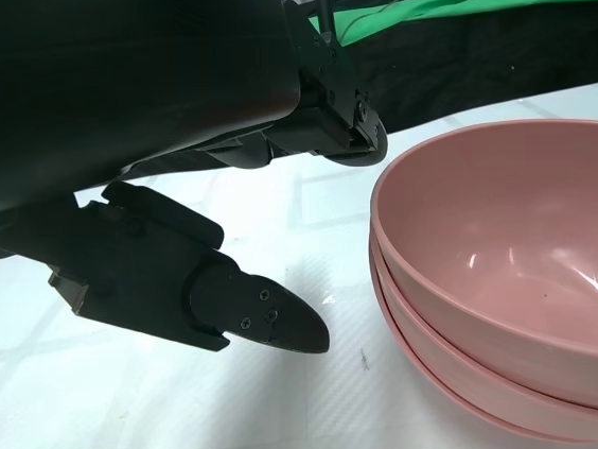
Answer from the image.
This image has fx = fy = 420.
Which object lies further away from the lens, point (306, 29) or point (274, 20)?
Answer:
Point (306, 29)
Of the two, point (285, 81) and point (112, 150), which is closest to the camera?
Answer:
Point (112, 150)
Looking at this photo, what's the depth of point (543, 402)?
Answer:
Around 9.9 cm
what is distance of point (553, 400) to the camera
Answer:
Around 9.8 cm
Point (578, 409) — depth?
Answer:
Around 9.6 cm
